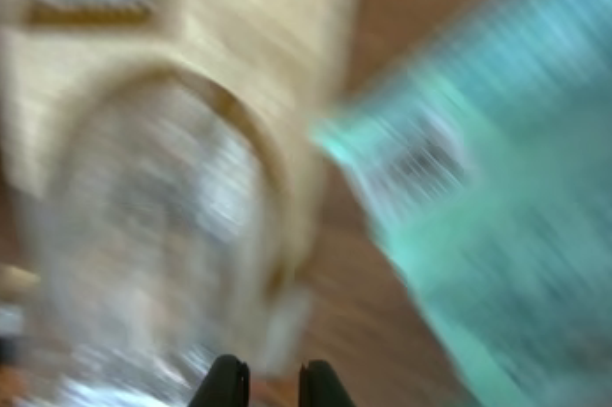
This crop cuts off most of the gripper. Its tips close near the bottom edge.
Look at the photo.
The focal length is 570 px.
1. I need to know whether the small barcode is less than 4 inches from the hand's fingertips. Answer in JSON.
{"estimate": true}
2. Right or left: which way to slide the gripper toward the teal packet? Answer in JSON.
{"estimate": "right"}
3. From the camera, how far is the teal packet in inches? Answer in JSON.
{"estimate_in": 4.4}
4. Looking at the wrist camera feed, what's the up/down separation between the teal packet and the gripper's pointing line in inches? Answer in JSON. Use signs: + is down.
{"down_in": -1.1}
